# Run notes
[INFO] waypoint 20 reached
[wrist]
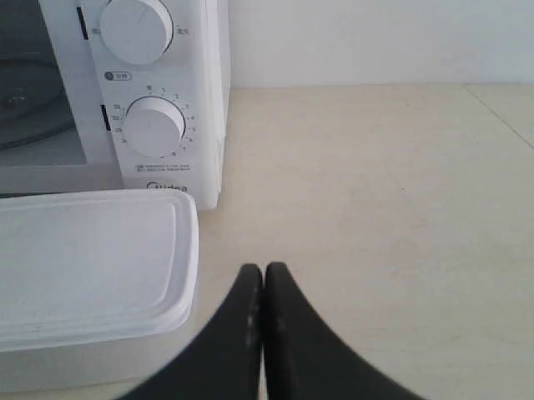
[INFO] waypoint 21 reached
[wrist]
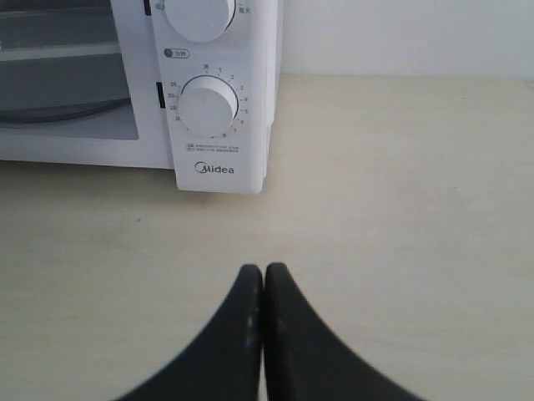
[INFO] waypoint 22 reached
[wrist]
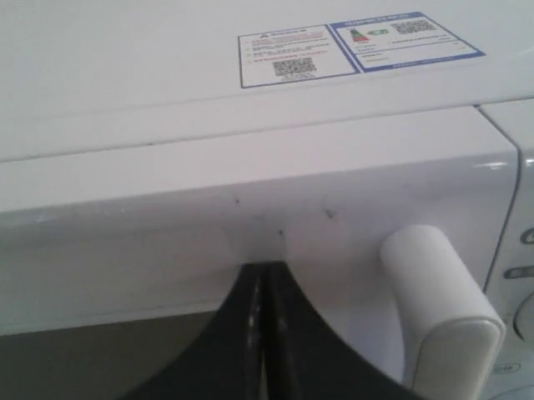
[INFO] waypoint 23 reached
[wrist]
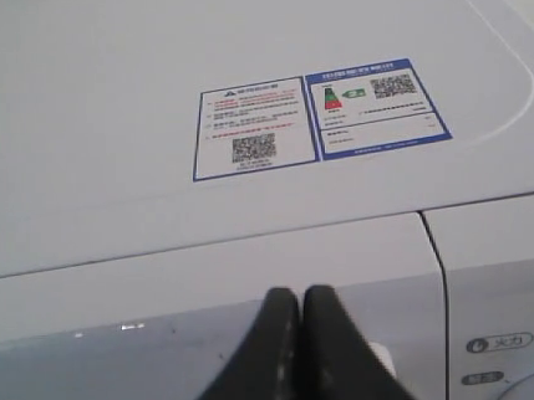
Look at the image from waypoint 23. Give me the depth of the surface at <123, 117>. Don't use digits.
twenty-seven centimetres
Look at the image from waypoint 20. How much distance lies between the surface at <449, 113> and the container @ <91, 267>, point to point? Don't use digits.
fifty-two centimetres
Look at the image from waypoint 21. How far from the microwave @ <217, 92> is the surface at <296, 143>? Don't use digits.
twenty centimetres
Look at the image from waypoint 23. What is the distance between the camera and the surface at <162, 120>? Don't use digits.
twenty-six centimetres
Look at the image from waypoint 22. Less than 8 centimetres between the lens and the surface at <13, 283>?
no
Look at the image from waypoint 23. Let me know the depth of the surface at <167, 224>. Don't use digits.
twenty centimetres
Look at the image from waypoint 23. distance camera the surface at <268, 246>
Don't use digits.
nineteen centimetres
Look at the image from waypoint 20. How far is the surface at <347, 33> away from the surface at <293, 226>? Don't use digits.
thirty-six centimetres
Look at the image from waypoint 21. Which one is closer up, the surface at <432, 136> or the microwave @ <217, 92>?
the microwave @ <217, 92>
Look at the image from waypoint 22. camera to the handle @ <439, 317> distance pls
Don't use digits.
nine centimetres
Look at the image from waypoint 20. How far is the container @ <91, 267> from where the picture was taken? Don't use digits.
twenty-seven centimetres
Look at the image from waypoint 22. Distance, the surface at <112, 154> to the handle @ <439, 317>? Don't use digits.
ten centimetres
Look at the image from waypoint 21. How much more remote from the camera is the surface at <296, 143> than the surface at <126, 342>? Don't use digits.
twenty-one centimetres
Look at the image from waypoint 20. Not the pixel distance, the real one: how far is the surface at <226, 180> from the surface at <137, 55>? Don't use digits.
twenty centimetres
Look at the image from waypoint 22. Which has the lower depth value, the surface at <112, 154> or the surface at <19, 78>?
the surface at <112, 154>
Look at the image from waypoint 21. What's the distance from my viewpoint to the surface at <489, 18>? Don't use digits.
fifty-eight centimetres
